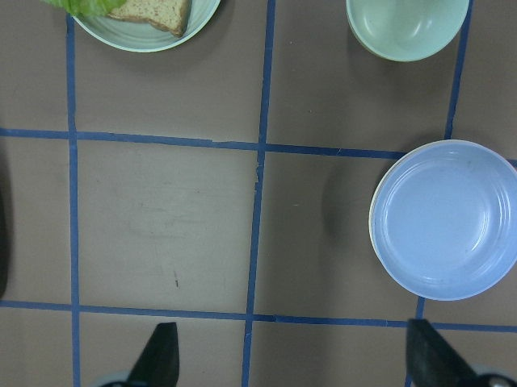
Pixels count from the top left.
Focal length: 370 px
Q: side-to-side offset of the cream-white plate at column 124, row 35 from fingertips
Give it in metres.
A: left by 0.178 metres
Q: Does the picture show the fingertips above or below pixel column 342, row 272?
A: below
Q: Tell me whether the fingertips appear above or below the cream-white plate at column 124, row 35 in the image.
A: below
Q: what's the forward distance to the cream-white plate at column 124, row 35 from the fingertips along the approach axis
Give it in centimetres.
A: ~31.6 centimetres
